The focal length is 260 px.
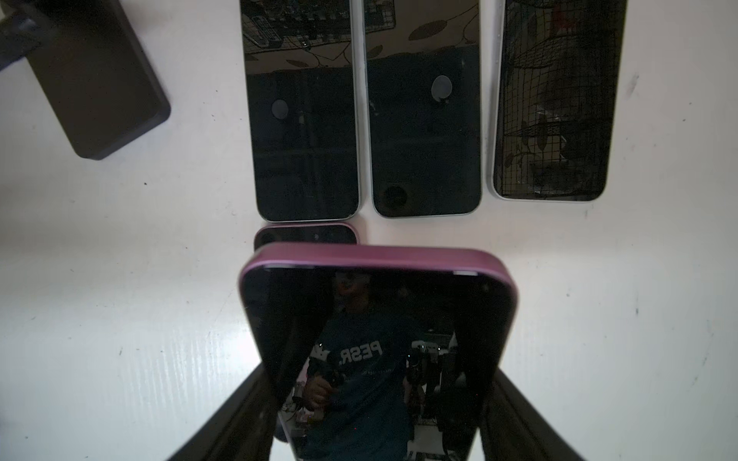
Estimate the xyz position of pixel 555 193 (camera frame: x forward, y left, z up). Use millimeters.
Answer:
(165, -113, 18)

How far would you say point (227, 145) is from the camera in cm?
17.9

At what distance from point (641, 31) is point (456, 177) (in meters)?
0.143

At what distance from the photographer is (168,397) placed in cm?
19.5

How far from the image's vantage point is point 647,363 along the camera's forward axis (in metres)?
0.175

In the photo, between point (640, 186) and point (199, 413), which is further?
point (199, 413)

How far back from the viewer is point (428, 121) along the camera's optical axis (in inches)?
6.44

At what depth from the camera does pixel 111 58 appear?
0.567ft

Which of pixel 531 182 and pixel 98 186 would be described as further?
pixel 98 186

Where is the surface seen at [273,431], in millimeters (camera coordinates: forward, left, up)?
(73, 30, -55)

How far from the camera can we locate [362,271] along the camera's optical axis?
62 millimetres

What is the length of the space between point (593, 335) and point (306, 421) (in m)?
0.192

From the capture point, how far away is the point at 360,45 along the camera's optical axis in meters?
0.164

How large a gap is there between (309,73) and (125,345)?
230 millimetres

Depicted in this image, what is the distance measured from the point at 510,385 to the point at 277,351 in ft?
0.220

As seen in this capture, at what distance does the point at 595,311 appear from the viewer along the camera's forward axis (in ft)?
0.573

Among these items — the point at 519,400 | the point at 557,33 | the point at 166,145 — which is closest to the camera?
the point at 519,400
